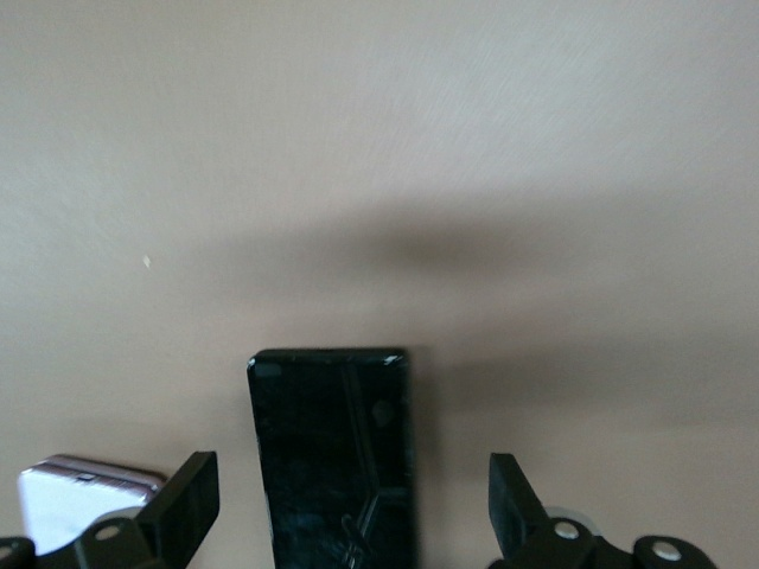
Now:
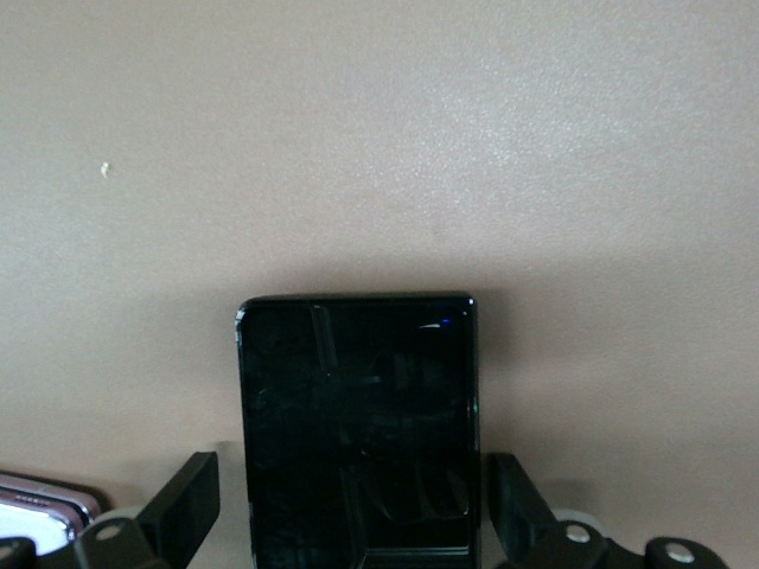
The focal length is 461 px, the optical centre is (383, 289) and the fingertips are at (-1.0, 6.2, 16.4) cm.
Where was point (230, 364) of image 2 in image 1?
[245, 394]
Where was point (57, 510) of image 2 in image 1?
[138, 488]
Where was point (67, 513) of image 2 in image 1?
[145, 491]
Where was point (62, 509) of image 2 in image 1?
[140, 488]
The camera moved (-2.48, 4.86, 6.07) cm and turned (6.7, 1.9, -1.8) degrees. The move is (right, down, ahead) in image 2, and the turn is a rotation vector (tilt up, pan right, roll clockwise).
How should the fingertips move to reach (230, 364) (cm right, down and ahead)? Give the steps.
Same point in image 1: (245, 394)
Lens distortion: small
With the camera's turn undone = (245, 394) rotated by (-6.7, -1.9, 1.8) degrees = (219, 449)
Parallax in y = 449 - 364 = 85 px
Pixels from centre = 449 - 289 = 160 px
Depth = (focal length · move down - pixels from centre · move ahead) / parallax = (461 · 4.86 - 160 · 6.07) / 85 = (2240.46 - 971.2) / 85 = 1269.26 / 85 = 14.9 cm
Right of the camera = (x - centre x) · depth / focal length = (230 - 383) · 14.9 / 461 = -4.9 cm
Down from the camera = (y - centre y) · depth / focal length = (364 - 289) · 14.9 / 461 = 2.4 cm
Offset = (right, down, depth) - fingertips = (-4.9, 2.4, 14.9) - (-1.0, 6.2, 16.4) = (-3.9, -3.8, -1.5) cm
Between the fingers? no
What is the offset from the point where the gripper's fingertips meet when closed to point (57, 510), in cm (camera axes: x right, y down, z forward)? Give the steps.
Same point in image 1: (138, 488)
Lens distortion: small
With the camera's turn undone = (138, 488) rotated by (-6.7, -1.9, 1.8) degrees = (95, 551)
Parallax in y = 551 - 510 = 41 px
Pixels from centre = 551 - 289 = 262 px
Depth = (focal length · move down - pixels from centre · move ahead) / parallax = (461 · 4.86 - 262 · 6.07) / 41 = (2240.46 - 1590.34) / 41 = 650.12 / 41 = 15.9 cm
Right of the camera ≈ -11.4 cm
Down from the camera ≈ 7.7 cm
Offset = (right, down, depth) - fingertips = (-11.4, 7.7, 15.9) - (-1.0, 6.2, 16.4) = (-10.4, 1.5, -0.5) cm
Between the fingers? no
